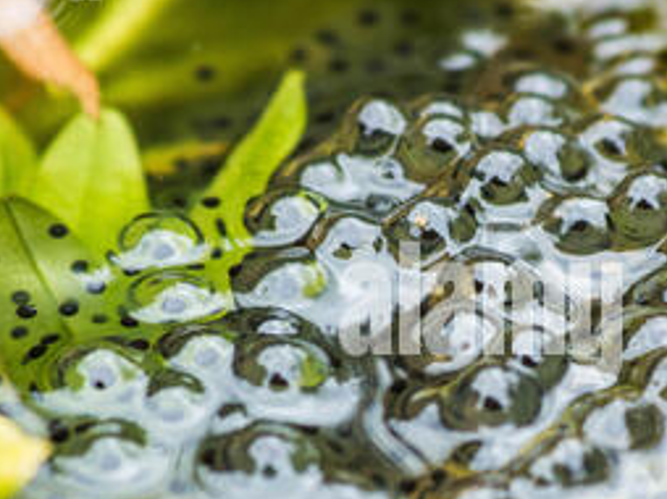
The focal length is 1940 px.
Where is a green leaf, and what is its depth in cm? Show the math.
Pixel: (32, 282)
Edge pixels: (14, 198), (43, 353)
Size in pixels = sqrt((43 - 14)**2 + (353 - 198)**2) = 158 px
Physical size ~ 1.4 cm
Depth = focal length * physical size / size in pixels = 1940 * 1.4 / 158 = 17.2 cm
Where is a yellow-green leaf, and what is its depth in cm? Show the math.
Pixel: (261, 151)
Edge pixels: (221, 216), (303, 74)
Size in pixels = sqrt((303 - 221)**2 + (216 - 74)**2) = 164 px
Physical size ~ 1.5 cm
Depth = focal length * physical size / size in pixels = 1940 * 1.5 / 164 = 17.7 cm
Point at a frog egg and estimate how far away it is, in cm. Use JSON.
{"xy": [258, 463], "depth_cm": 15.7}
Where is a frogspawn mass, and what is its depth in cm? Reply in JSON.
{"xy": [500, 413], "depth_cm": 15.9}
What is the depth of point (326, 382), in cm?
16.2
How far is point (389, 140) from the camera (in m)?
0.177
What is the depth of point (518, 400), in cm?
15.9
